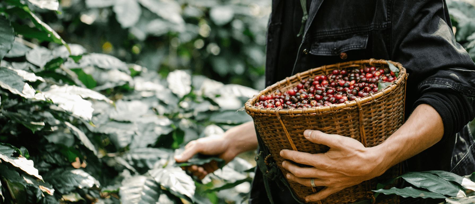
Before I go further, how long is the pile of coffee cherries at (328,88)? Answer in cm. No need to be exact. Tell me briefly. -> A ruler laid along the pile of coffee cherries at (328,88) would read about 28 centimetres.
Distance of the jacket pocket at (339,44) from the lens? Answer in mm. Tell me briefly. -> Relative to the camera, the jacket pocket at (339,44) sits at a depth of 1062 millimetres.
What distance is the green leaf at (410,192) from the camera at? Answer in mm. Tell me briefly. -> The green leaf at (410,192) is at a depth of 887 millimetres.
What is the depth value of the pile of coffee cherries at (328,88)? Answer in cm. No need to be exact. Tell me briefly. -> The range from the camera to the pile of coffee cherries at (328,88) is 98 centimetres.
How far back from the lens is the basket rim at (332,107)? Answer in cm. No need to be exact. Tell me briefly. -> From the lens, the basket rim at (332,107) is about 86 centimetres away.
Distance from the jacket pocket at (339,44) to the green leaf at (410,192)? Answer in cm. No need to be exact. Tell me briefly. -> From the green leaf at (410,192) to the jacket pocket at (339,44) it is 34 centimetres.
